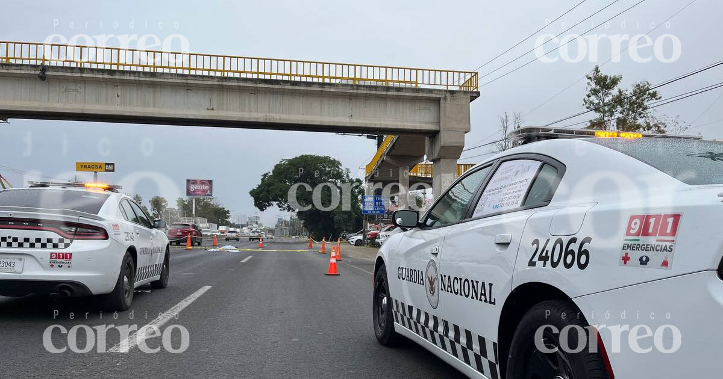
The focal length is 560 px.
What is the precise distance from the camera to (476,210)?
3.80 metres

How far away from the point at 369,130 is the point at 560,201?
2151 centimetres

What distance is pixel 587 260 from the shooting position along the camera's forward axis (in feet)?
7.84

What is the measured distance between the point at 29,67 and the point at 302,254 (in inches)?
543

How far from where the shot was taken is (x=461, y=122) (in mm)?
24094

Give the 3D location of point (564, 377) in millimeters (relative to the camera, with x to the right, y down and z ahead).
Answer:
(908, 843, 2502)

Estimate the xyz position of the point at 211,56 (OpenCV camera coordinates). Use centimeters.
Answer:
(-592, -528, 2211)

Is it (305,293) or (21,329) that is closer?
(21,329)

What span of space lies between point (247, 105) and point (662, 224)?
21830 millimetres

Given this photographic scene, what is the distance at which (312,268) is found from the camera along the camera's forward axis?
54.9 feet

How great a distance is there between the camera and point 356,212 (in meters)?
77.9

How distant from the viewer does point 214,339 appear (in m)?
5.70

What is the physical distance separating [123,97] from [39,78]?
3.14 metres

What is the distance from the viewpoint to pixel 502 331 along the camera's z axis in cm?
305

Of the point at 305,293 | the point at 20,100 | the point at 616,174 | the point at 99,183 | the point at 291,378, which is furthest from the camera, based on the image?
the point at 20,100

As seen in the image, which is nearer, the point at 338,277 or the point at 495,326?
the point at 495,326

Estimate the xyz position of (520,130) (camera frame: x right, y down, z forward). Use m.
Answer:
(1.18, -0.44, 4.14)

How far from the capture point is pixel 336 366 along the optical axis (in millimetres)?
4762

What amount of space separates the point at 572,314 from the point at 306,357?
3.10 meters

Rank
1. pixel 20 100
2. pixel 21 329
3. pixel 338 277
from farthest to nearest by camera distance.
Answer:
pixel 20 100 → pixel 338 277 → pixel 21 329

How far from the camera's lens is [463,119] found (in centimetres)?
2411

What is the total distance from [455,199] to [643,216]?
225 centimetres

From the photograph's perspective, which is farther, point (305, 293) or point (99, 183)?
point (305, 293)
